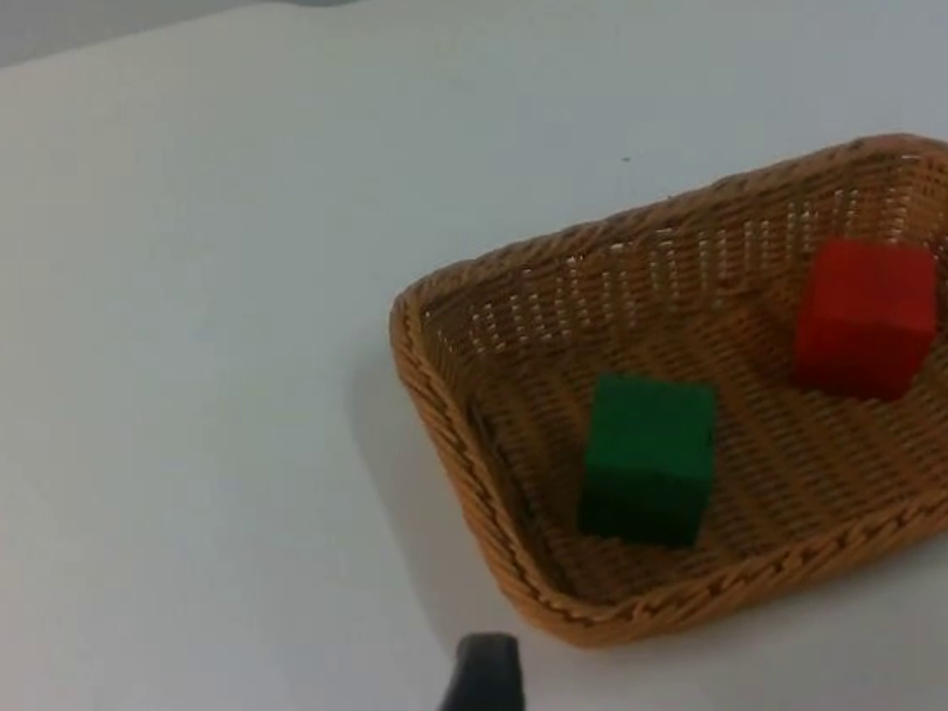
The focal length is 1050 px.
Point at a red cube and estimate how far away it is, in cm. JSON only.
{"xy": [868, 323], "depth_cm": 44.7}
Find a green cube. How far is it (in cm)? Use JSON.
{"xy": [650, 438], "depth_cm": 41.3}
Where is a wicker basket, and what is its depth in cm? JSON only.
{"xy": [677, 289], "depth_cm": 51.1}
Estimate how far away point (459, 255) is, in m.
0.571
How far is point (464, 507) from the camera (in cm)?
39.7
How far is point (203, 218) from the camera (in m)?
0.598
